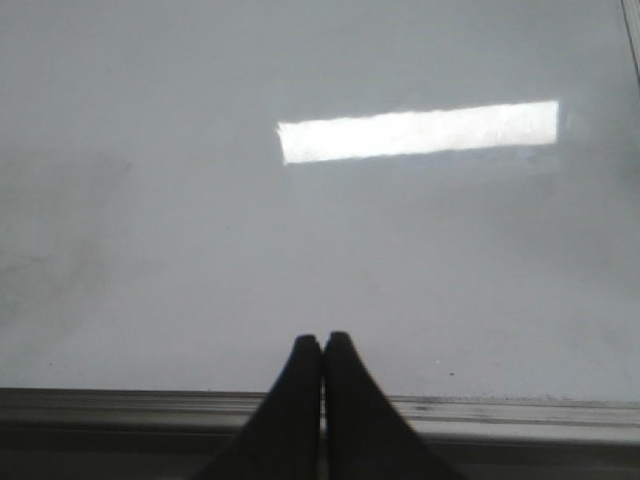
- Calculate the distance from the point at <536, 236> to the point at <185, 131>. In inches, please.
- 9 inches
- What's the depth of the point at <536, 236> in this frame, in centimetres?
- 27 centimetres
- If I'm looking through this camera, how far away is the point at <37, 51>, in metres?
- 0.35 metres
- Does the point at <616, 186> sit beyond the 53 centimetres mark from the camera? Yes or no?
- No
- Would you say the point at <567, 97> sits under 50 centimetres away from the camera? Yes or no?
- Yes
